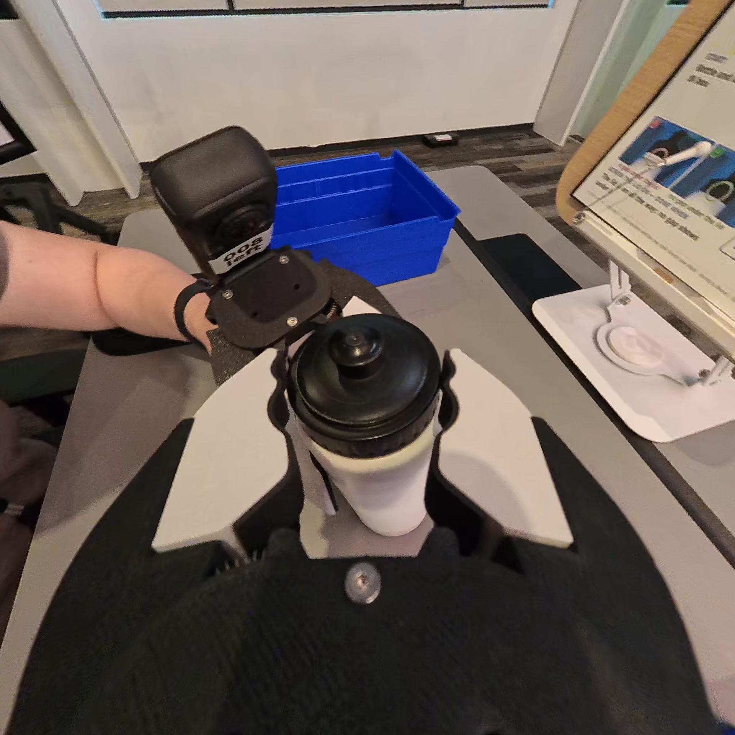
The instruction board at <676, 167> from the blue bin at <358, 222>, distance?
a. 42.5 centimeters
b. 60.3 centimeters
a
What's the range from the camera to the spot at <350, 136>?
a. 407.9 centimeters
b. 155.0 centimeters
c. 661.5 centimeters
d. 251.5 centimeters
d
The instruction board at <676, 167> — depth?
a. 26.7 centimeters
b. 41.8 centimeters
a
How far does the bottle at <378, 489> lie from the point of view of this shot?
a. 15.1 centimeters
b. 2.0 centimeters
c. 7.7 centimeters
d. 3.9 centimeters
a
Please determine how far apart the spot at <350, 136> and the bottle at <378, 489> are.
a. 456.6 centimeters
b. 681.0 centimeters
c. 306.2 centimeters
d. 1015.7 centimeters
c
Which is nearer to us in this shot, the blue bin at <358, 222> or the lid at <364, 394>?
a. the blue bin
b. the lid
b
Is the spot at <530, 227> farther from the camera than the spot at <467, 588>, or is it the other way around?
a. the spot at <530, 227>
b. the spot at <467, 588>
a
